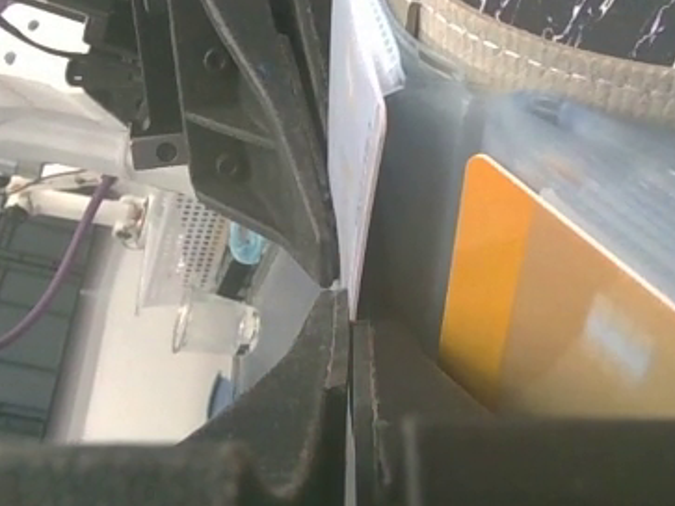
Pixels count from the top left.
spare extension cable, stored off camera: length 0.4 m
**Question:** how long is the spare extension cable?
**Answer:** The spare extension cable is 0.4 m long.

**Question:** Nearer to camera: the surface at (222, 274), or the orange card at pixel (581, 306)? Reply in plain English.
**Answer:** The nearer one is the orange card at pixel (581, 306).

**Question:** Which one is closer up, the surface at (114, 417) or the surface at (114, 90)? Reply in plain English.
**Answer:** Looks like the surface at (114, 90).

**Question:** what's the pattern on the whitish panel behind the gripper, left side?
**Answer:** It has rows of small dark holes or dots.

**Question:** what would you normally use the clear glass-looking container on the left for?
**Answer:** It looks like a beaker or cup, so it's normally used for holding liquid.

**Question:** The surface at (644, 367) and the surface at (224, 8): which of them is farther from the lens? Reply in plain English.
**Answer:** The surface at (224, 8), it's more distant.

**Question:** is the surface at (367, 136) nearer to camera compared to the surface at (516, 0)
**Answer:** yes

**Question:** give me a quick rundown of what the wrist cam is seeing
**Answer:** Dark gripper parts fill the middle and bottom of the view, with a thin white card-like piece at the jaws. An orange and tan card stands to the right by a clear plastic surface, under a beige woven band. On the left there's a pale surface with a clear container, a perforated white item and a purple cable.

